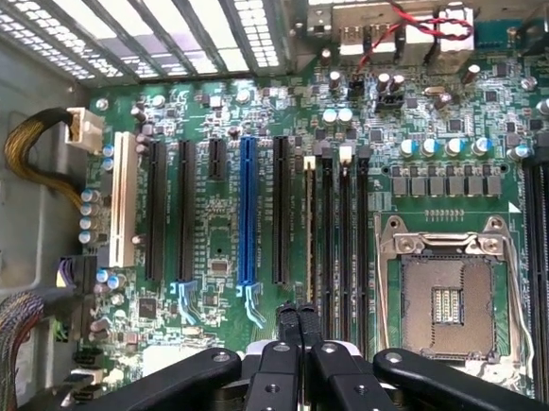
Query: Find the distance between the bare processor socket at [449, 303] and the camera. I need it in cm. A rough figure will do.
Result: 21 cm
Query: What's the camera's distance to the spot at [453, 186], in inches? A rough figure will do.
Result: 8 in
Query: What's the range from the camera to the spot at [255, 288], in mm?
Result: 221 mm
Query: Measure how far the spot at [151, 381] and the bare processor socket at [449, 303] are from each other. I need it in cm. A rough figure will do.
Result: 18 cm
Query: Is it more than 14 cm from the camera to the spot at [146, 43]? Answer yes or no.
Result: Yes
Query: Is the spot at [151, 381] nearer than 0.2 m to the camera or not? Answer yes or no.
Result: Yes
